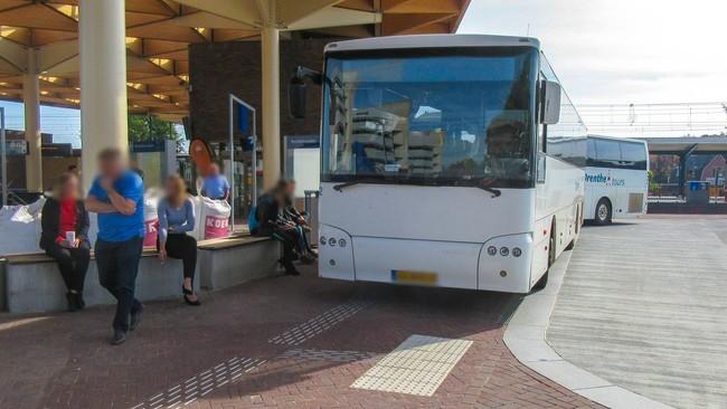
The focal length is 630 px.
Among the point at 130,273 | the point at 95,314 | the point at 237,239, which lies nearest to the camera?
the point at 130,273

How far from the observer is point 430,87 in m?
7.52

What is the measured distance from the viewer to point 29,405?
450cm

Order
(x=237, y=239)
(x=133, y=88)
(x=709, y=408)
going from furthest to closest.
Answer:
(x=133, y=88)
(x=237, y=239)
(x=709, y=408)

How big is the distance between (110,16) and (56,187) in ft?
13.9

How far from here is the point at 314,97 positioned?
21078 mm

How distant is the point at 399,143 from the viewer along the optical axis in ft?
25.0

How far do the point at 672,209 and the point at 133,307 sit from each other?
3639 cm

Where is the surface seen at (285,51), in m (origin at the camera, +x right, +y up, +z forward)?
(-2.78, 5.46, 22.58)

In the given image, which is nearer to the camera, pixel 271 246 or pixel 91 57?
pixel 91 57

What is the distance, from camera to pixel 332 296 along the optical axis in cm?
863

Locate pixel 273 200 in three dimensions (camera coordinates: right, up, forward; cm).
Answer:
(-115, 5, 809)

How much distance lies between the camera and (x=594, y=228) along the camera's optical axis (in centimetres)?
2200

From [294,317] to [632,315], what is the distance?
426 centimetres

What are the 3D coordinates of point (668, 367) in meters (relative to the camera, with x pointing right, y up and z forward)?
(2.84, -1.51, 5.88)

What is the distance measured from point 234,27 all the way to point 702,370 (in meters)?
15.7

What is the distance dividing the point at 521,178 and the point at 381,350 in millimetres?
2604

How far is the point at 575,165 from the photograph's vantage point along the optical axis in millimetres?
13188

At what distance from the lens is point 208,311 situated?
24.6ft

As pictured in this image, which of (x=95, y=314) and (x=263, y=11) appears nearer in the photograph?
(x=95, y=314)

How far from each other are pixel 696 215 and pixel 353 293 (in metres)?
29.8

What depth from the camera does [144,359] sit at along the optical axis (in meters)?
5.57

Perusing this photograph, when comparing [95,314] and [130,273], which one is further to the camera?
[95,314]
